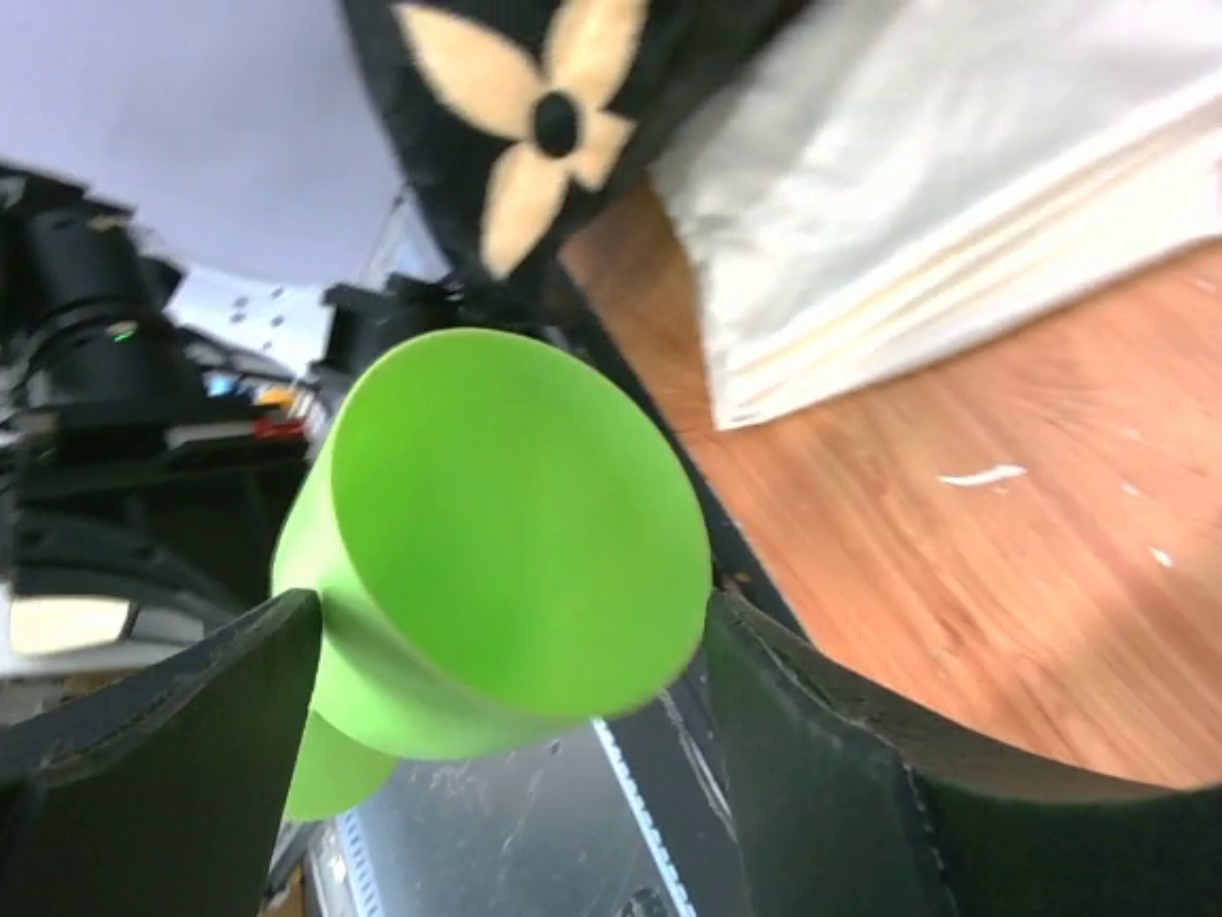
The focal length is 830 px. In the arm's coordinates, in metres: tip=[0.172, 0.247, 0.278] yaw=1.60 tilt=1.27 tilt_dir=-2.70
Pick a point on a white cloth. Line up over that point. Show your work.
White cloth: at (926, 170)
Going straight down, the gripper lands at: (560, 615)
Gap right in the image ~ -0.028 m (measured in the arm's xy plane; from this camera angle, the point appears right of the landing spot)
Gap up in the image ~ 0.205 m
Image right, in the arm's axes = (cos(yaw), sin(yaw)) = (cos(1.60), sin(1.60)) = (-0.029, 1.000)
Image up, in the arm's axes = (-sin(yaw), cos(yaw)) = (-1.000, -0.029)
Move = gap right * image right + gap up * image up = -0.028 * (-0.029, 1.000) + 0.205 * (-1.000, -0.029) = (-0.204, -0.034) m
New position = tip + move = (0.172, 0.247) + (-0.204, -0.034) = (-0.032, 0.213) m
Distance to move = sqrt((-0.204)**2 + (-0.034)**2) = 0.207 m
Already lined up (within 0.02 m)? 0.207 >= 0.02, so no
